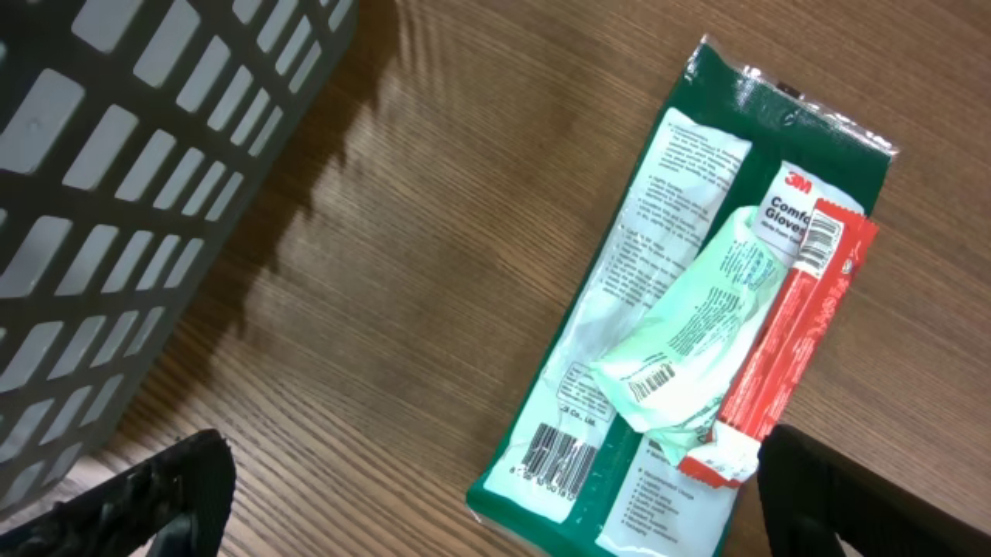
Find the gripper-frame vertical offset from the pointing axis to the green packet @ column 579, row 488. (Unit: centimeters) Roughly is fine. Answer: Shift 15 centimeters down.
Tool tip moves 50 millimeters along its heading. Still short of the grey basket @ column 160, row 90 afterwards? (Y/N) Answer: Y
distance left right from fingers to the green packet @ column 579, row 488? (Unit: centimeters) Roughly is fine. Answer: About 4 centimeters right.
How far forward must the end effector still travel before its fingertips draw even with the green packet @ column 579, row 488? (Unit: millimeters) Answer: I'd say 122 millimeters.
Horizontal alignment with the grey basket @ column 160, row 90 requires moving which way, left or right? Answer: It's left for the grey basket @ column 160, row 90.
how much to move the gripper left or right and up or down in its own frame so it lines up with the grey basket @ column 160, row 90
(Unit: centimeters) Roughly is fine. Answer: You'd move 11 centimeters left and 6 centimeters up.
